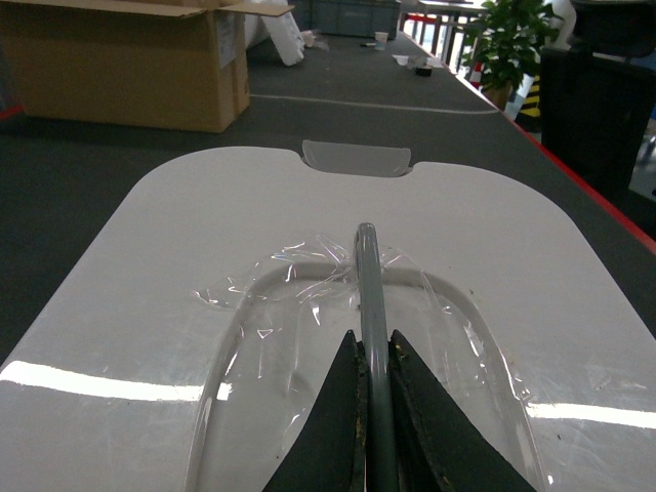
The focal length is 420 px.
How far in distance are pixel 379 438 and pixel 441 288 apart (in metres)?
0.101

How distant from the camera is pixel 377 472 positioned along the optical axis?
74 millimetres

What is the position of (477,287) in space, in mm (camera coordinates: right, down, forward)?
(58, 14, 171)

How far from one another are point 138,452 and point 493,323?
126mm

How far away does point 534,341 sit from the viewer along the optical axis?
15.2 centimetres

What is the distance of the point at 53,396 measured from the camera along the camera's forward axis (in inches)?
4.82

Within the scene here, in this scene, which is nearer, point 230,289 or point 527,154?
point 230,289

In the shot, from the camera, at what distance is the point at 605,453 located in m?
0.120

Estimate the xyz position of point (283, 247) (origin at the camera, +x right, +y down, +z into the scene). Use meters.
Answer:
(-0.023, -0.003, 0.180)

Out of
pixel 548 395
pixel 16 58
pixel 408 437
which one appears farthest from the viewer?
pixel 16 58

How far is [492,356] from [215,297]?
104 mm

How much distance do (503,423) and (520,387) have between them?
16 millimetres

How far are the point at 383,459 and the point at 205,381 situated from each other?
0.074 metres

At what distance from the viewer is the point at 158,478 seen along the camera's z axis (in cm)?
10.8

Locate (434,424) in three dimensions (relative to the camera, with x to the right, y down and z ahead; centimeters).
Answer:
(1.7, 2.9, 7.0)

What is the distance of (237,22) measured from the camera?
3.141 feet

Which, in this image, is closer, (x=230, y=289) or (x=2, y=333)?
(x=230, y=289)

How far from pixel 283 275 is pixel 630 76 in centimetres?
139.6

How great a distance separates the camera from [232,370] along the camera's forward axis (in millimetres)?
135

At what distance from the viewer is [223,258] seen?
6.84 inches

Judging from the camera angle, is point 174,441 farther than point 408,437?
Yes

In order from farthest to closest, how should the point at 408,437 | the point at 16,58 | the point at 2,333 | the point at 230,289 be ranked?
1. the point at 16,58
2. the point at 2,333
3. the point at 230,289
4. the point at 408,437

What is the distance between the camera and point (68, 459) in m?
0.110
